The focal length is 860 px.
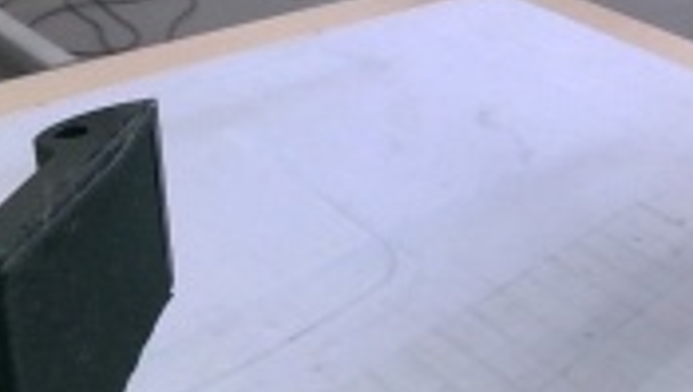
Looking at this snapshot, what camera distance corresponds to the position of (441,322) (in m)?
0.36

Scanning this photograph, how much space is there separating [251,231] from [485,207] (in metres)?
0.12

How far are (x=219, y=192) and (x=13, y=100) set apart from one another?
16.3 centimetres

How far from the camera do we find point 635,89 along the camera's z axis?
0.57 meters

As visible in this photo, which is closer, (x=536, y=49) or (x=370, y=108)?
(x=370, y=108)

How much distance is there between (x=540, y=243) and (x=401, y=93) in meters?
0.16

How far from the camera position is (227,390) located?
324 millimetres

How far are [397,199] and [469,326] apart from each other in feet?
0.31

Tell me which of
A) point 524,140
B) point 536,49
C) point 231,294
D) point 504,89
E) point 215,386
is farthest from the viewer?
point 536,49

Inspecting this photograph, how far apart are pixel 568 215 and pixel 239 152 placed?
0.574ft

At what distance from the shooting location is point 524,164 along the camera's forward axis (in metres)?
0.47

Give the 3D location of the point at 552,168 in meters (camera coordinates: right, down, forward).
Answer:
(0.114, -0.016, 0.471)

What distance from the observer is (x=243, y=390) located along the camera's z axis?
0.32 meters

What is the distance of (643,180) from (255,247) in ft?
0.73

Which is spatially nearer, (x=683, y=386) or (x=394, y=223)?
(x=683, y=386)

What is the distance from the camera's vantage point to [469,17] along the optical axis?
0.65 metres

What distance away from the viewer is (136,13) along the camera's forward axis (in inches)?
87.05

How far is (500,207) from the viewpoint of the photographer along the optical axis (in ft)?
1.43

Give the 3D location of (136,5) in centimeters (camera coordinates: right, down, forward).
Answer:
(-54.8, -50.1, 224.4)

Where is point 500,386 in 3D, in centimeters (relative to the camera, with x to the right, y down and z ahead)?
(5.9, 7.2, 33.3)

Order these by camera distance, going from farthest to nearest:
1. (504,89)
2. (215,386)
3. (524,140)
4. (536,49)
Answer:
(536,49) → (504,89) → (524,140) → (215,386)

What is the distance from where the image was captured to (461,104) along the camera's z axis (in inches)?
20.72

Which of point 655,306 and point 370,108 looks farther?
point 370,108
